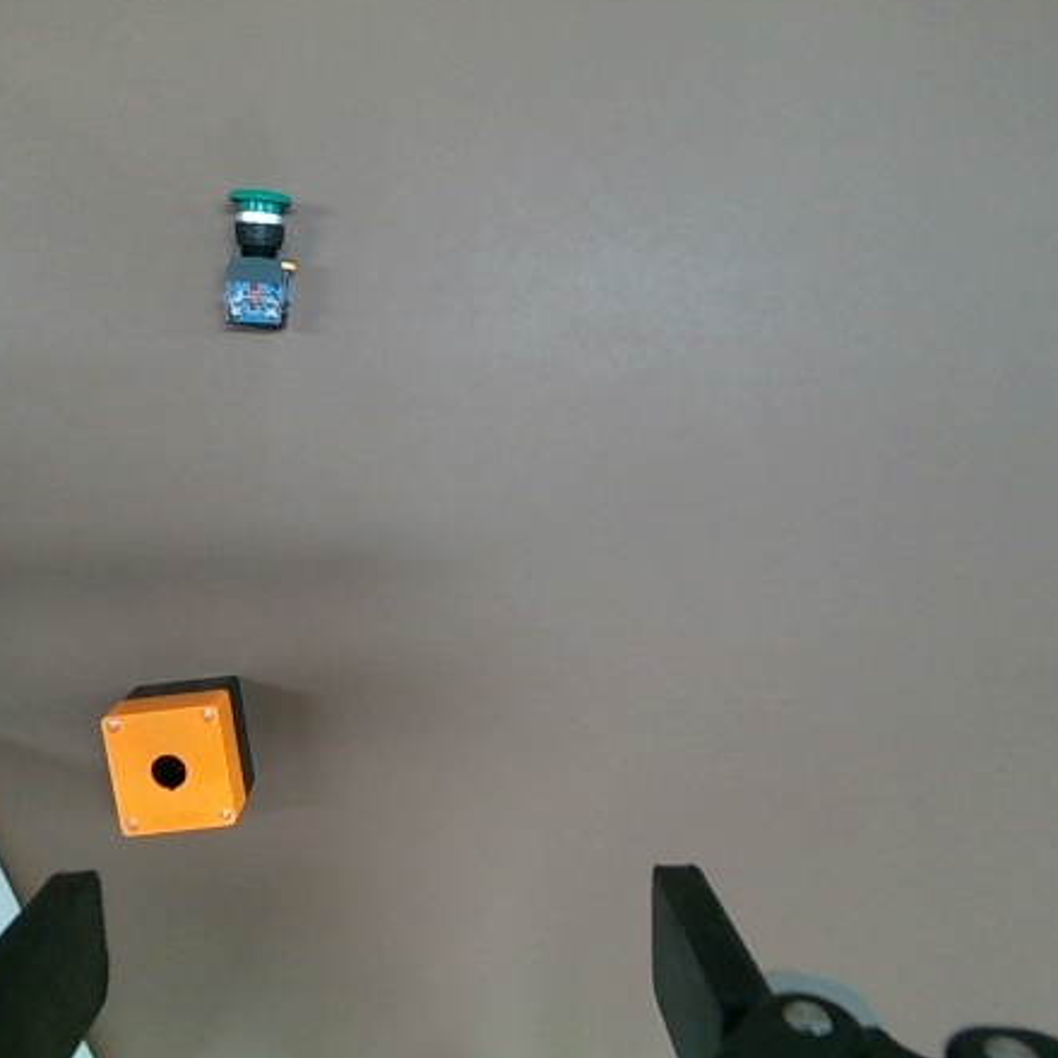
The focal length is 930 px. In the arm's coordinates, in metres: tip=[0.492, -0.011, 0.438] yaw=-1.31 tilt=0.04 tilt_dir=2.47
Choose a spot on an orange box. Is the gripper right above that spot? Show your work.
Orange box: at (176, 739)
Where the gripper would land: (439, 540)
Error right in the image ≈ -0.160 m
Error up in the image ≈ -0.112 m
Image right, in the arm's axes = (cos(yaw), sin(yaw)) = (cos(-1.31), sin(-1.31)) = (0.258, -0.966)
Image up, in the arm's axes = (-sin(yaw), cos(yaw)) = (0.966, 0.258)
Move = error right × image right + error up × image up = -0.160 × (0.258, -0.966) + (-0.112) × (0.966, 0.258) = (-0.149, 0.126) m
New position = tip + move = (0.492, -0.011) + (-0.149, 0.126) = (0.343, 0.115) m
Distance to move = √((-0.149)² + 0.126²) = 0.195 m
Lined up (within 0.02 m)? 0.195 ≥ 0.02, so no
